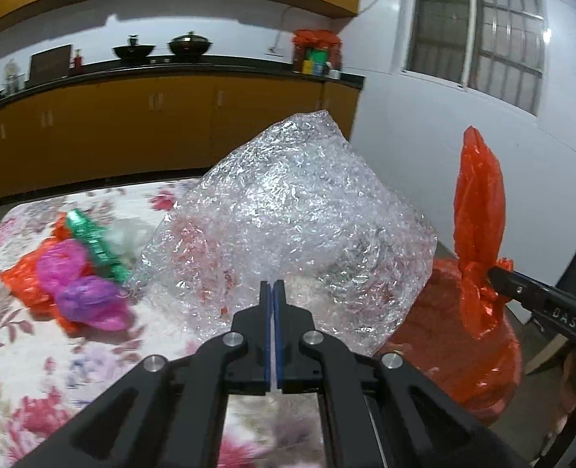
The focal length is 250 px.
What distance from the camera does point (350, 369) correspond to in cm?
6.3

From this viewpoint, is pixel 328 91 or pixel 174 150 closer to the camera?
pixel 174 150

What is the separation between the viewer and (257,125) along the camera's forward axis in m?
1.63

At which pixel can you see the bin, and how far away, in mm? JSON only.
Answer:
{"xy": [458, 350], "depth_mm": 354}

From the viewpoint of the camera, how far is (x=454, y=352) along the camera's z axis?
1.179 ft

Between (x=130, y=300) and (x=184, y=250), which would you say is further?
(x=130, y=300)

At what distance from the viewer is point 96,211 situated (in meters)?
0.34

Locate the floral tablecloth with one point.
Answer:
[4, 350]

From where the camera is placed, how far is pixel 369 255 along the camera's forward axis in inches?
5.02

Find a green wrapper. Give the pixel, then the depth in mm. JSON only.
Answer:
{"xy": [99, 242], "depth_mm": 230}

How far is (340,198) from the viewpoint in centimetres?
13.8

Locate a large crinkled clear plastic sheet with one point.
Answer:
(293, 222)

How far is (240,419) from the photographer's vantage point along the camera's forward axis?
16.0 cm

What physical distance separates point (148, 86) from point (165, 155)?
0.48 metres

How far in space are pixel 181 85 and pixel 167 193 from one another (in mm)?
1237

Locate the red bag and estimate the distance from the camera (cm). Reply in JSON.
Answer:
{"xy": [479, 213], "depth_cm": 17.1}

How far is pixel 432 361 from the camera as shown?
382 mm

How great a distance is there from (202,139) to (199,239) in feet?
5.26

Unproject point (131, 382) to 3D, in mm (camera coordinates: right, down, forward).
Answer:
(-41, 41, 50)

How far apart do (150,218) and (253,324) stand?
342 mm

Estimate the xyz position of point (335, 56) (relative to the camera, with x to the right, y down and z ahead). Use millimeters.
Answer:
(450, -1552, 1808)

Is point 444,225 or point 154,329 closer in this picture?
point 154,329
